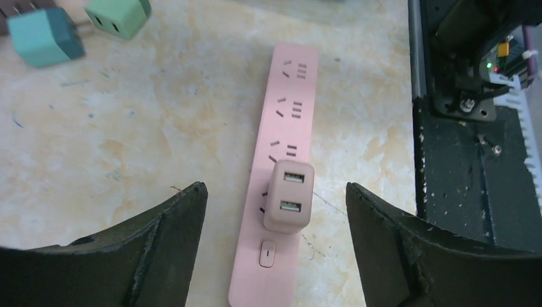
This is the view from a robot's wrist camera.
Input: To give the teal plug near (119,16) more sideways clearance from the pink power strip near (262,286), which way should the teal plug near (119,16) be slid in the image, right or left?
Output: left
Input: A curtain drawn sideways across the camera's view hides the teal plug near (119,16) sooner than the pink power strip near (262,286). Was it drawn from the left or right?
Output: left
